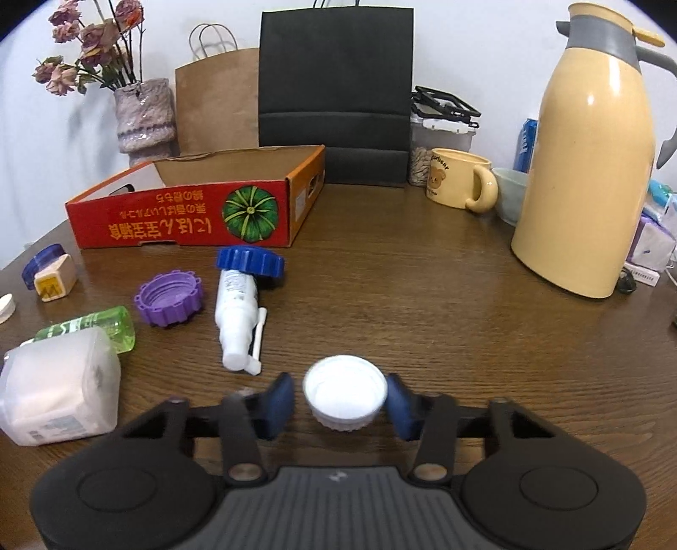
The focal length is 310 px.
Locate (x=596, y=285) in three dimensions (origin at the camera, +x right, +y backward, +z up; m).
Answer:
(0.259, -0.239, 0.020)

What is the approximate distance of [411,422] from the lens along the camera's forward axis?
93 mm

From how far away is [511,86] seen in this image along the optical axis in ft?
1.458

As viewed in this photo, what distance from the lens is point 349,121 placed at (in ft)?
1.463

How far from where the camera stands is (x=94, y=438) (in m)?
0.127

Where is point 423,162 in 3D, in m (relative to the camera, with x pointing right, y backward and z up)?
(0.142, -0.481, 0.242)

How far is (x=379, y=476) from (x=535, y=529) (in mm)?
32

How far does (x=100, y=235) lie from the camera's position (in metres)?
0.310

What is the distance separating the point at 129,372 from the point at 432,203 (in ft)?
1.415

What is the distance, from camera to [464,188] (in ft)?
1.336

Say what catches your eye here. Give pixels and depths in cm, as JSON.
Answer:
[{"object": "white bottle cap", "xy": [345, 398], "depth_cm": 12.6}]

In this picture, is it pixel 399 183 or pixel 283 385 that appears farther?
pixel 399 183

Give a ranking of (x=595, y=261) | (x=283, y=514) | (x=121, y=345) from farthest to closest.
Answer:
(x=595, y=261) > (x=121, y=345) > (x=283, y=514)

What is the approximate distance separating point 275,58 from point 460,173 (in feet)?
1.160

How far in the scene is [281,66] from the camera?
399 mm

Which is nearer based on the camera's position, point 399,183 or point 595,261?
point 595,261

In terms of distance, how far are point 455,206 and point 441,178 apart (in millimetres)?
46

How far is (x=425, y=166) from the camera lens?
1.590ft
